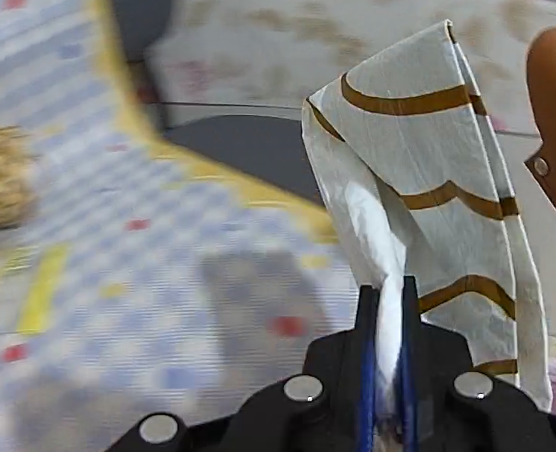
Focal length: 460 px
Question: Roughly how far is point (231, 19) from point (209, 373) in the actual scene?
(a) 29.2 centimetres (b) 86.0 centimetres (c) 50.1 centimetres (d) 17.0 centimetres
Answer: c

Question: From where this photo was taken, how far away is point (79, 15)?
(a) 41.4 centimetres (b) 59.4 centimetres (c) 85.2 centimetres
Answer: a

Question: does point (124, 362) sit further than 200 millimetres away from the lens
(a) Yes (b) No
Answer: a

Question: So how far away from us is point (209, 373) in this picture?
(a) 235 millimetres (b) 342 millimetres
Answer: a

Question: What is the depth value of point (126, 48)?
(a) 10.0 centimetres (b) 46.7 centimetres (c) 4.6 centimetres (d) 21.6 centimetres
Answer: b

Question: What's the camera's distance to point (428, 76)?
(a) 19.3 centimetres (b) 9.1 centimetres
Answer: b

